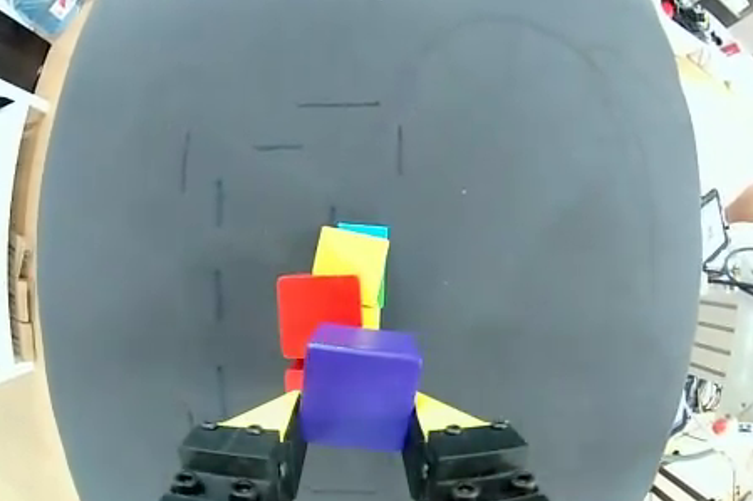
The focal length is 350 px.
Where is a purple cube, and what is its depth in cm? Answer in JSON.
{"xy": [361, 386], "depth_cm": 9.2}
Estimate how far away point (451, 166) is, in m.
0.240
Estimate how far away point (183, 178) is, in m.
0.244
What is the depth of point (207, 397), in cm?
24.6
